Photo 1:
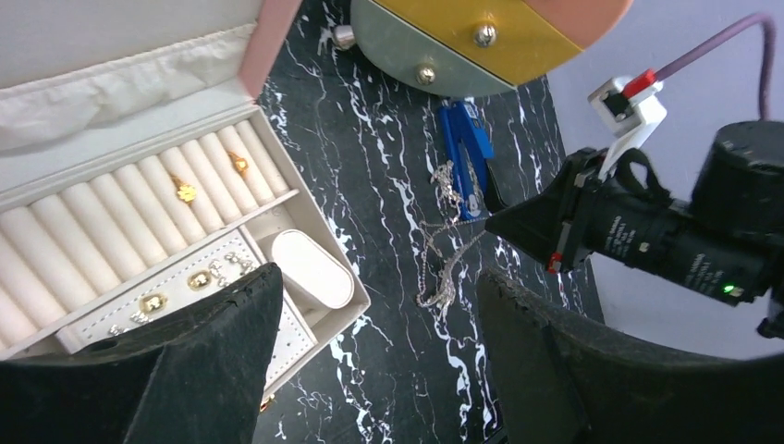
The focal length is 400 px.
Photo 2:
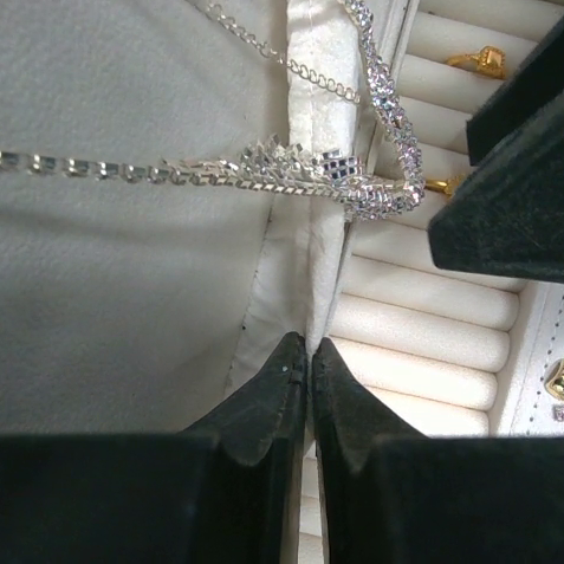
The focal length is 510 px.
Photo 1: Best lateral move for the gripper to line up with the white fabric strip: left.
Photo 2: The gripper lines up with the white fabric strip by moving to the right.
